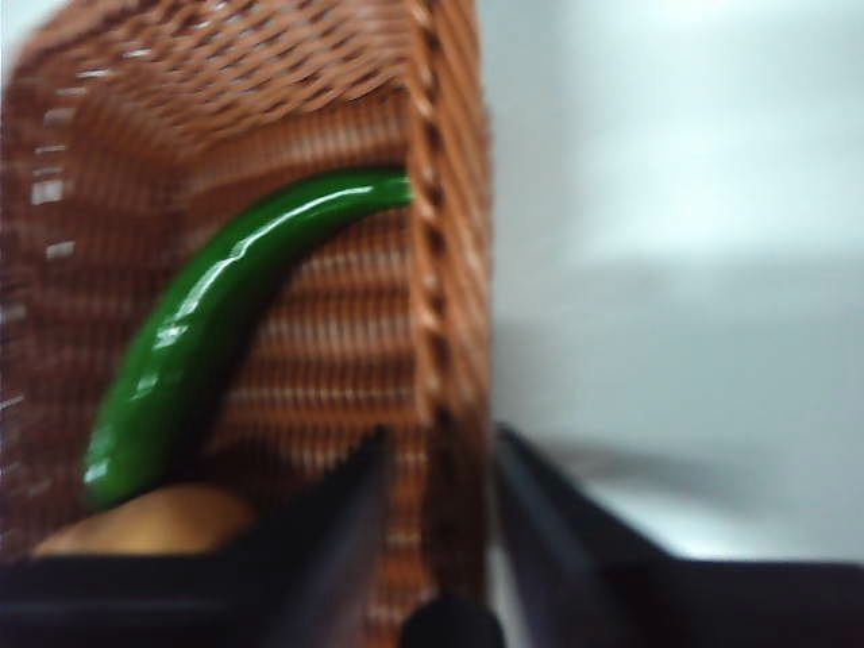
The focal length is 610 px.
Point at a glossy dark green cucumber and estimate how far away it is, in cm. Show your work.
Position in the image: (184, 350)
Edges: (84, 471), (353, 169)
Span in pixels = √((353 - 84)² + (471 - 169)²) = 404 px
Actual span ≈ 13.7 cm
Distance = focal length × actual span / span in pixels = 610 × 13.7 / 404 = 20.7 cm
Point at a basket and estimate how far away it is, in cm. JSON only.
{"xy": [157, 114], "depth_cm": 23.1}
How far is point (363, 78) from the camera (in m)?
0.202
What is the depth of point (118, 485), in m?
0.202
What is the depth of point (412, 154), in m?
0.137
